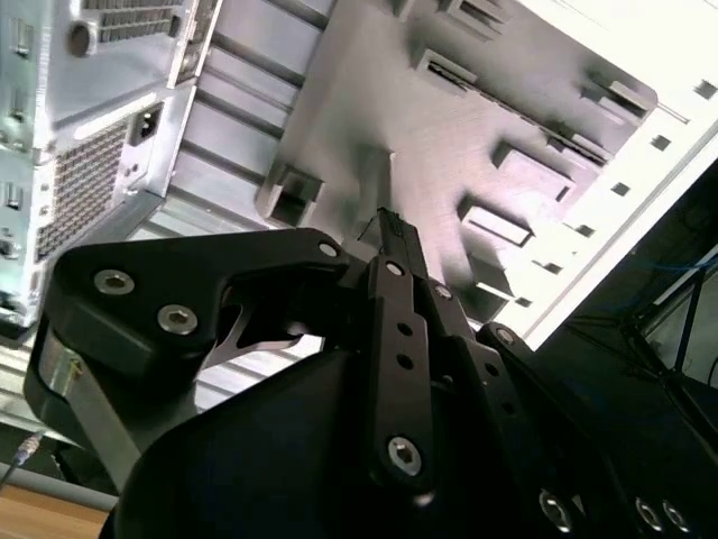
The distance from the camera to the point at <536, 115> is 30.1 centimetres.
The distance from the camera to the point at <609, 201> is 33.8 centimetres.
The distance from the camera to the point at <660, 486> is 8.9 centimetres.
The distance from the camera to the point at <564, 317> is 39.7 centimetres.
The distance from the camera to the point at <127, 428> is 6.8 centimetres.
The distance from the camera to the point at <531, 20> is 27.2 centimetres.
